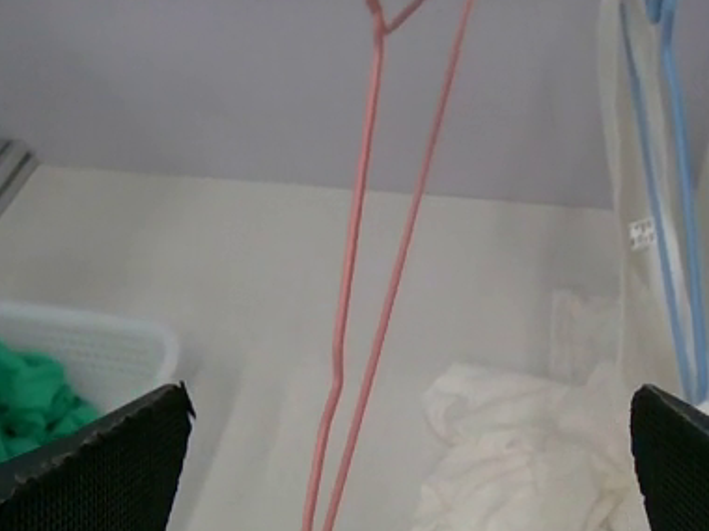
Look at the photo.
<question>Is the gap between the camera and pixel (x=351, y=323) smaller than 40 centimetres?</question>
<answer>no</answer>
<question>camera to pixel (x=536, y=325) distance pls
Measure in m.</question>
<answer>It's roughly 0.694 metres from the lens.</answer>
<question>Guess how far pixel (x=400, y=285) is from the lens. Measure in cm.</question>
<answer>Maybe 75.6 centimetres.</answer>
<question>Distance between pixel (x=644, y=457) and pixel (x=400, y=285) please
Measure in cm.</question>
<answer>Roughly 62.3 centimetres in a straight line.</answer>
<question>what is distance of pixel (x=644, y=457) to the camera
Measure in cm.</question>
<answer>It's 13.3 centimetres away.</answer>
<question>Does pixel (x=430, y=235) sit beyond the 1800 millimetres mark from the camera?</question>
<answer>no</answer>
